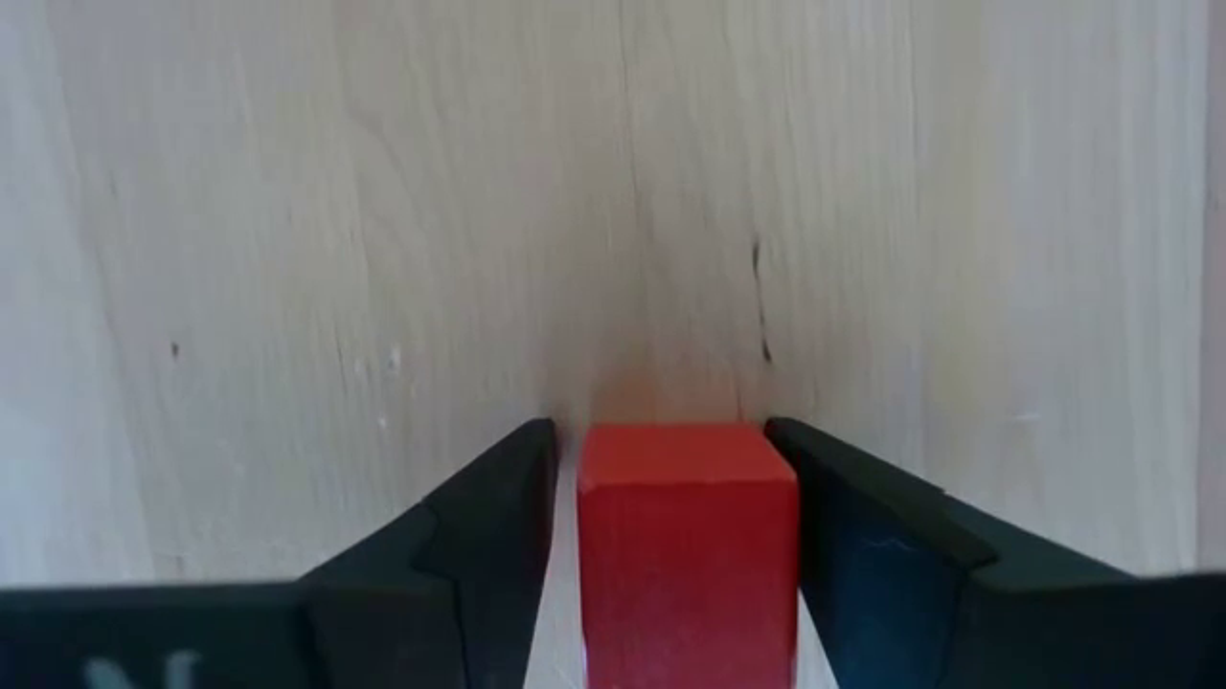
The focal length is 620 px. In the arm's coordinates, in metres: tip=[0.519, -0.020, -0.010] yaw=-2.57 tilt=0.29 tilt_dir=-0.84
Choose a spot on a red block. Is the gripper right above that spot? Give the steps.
Red block: pixel (686, 487)
Where the gripper would land: (672, 445)
Gap right in the image ≈ 0.000 m
Gap up in the image ≈ 0.002 m
Image right, in the arm's axes = (cos(yaw), sin(yaw)) = (cos(-2.57), sin(-2.57)) = (-0.841, -0.541)
Image up, in the arm's axes = (-sin(yaw), cos(yaw)) = (0.541, -0.841)
Move = gap right · image right + gap up · image up = 0.000 · (-0.841, -0.541) + 0.002 · (0.541, -0.841) = (0.001, -0.002) m
Target = tip + move = (0.519, -0.020) + (0.001, -0.002) = (0.520, -0.022) m
Length of the move = √(0.001² + (-0.002)²) = 0.002 m
Lined up (within 0.02 m)? 0.002 < 0.02, so yes
